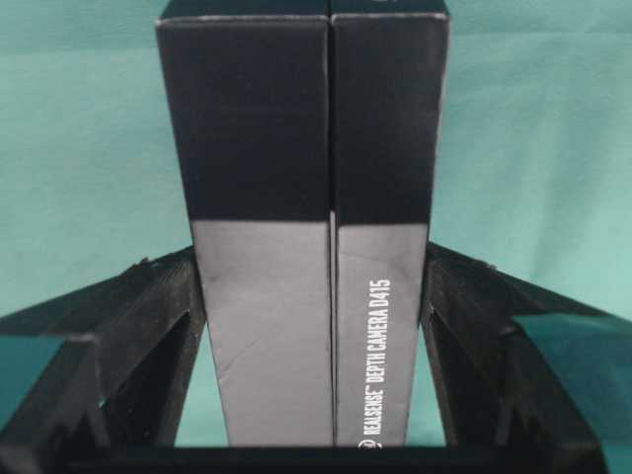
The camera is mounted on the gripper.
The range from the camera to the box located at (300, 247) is 0.139 metres.
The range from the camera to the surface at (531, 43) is 0.231 metres.
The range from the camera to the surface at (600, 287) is 0.294 metres.
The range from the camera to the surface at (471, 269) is 0.134 metres.
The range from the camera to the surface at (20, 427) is 0.081 metres.
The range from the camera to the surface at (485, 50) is 0.230 metres.
